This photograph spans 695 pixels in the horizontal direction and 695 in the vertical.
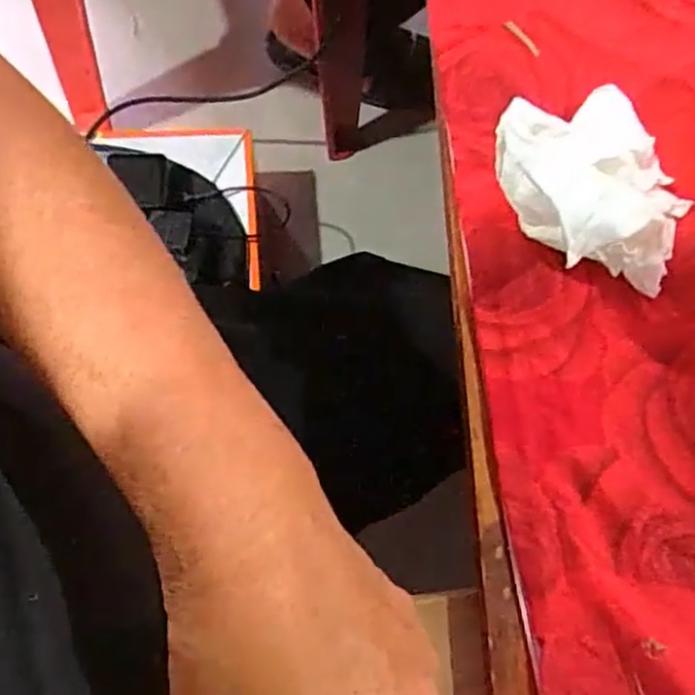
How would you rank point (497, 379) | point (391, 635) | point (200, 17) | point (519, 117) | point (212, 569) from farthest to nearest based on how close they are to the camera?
point (200, 17), point (497, 379), point (519, 117), point (391, 635), point (212, 569)

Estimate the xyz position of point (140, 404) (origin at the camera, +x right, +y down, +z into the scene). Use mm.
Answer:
(-56, 15, 188)

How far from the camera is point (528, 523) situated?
0.296 m

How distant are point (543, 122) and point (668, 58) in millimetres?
108

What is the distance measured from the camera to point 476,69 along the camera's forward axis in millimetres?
340

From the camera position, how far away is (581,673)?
28.3cm

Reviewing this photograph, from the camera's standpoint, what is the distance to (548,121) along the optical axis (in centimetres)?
28.3

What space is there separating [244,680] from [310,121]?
0.780 metres

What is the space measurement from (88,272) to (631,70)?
0.278 metres

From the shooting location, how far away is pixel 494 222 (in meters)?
0.322

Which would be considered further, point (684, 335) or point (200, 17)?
point (200, 17)

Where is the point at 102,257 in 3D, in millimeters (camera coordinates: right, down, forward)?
(-71, -26, 203)

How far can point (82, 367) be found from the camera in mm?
192

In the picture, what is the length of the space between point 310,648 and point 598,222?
0.190 m

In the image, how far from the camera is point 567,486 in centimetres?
30.0

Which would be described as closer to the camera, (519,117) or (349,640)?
(349,640)

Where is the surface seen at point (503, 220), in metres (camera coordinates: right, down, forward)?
(0.072, -0.059, 0.323)

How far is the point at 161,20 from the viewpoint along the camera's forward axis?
869 millimetres

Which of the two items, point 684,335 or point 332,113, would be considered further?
point 332,113

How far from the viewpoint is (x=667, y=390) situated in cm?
31.1

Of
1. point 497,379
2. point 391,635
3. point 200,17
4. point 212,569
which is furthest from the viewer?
point 200,17

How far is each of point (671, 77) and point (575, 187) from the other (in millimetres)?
114

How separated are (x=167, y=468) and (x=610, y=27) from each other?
30.8cm
